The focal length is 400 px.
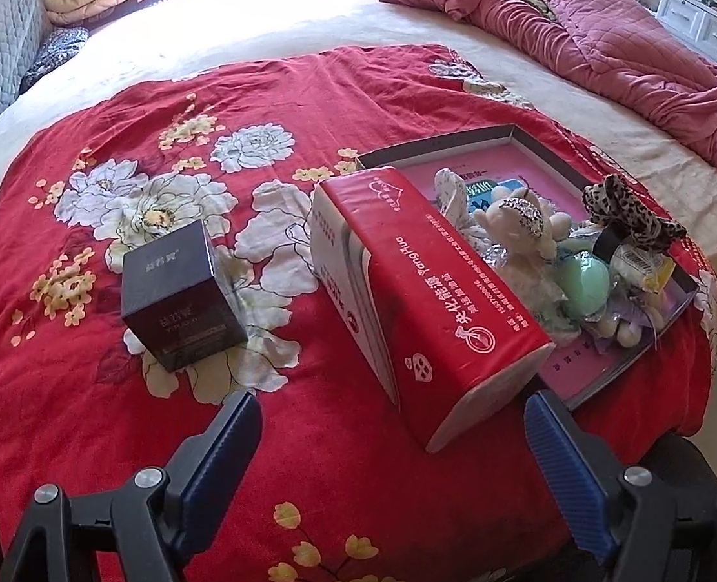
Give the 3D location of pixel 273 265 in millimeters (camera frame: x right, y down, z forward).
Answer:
(-74, -22, 336)

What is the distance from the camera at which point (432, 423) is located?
0.210 metres

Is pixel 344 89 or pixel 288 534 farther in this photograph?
pixel 344 89

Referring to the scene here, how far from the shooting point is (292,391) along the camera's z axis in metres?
0.275

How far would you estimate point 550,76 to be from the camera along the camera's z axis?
0.679 meters

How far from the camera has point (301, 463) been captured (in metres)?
0.237

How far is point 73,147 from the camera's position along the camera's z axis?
478mm

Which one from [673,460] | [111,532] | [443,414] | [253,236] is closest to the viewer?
[111,532]

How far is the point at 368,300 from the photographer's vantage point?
0.238m

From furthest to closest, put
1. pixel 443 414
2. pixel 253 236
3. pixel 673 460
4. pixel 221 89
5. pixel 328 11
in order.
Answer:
pixel 328 11 → pixel 221 89 → pixel 253 236 → pixel 673 460 → pixel 443 414

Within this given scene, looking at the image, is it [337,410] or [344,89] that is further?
[344,89]

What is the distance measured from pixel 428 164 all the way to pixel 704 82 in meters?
0.813

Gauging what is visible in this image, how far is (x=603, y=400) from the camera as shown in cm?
24.9

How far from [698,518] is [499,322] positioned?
15.7cm

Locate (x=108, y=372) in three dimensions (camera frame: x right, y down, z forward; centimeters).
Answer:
(-20.5, 6.6, 27.2)

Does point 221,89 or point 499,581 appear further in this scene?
point 221,89

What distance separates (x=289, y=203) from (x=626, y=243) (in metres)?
0.309

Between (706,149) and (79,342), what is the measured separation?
0.986 meters

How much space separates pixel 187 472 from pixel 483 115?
21.71 inches

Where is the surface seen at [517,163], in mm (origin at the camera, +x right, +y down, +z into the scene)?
(191, -156, 436)

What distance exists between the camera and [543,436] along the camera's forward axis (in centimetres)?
9.7

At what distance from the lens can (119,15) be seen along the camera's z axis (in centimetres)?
117.5

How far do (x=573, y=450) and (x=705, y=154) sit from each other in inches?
31.68
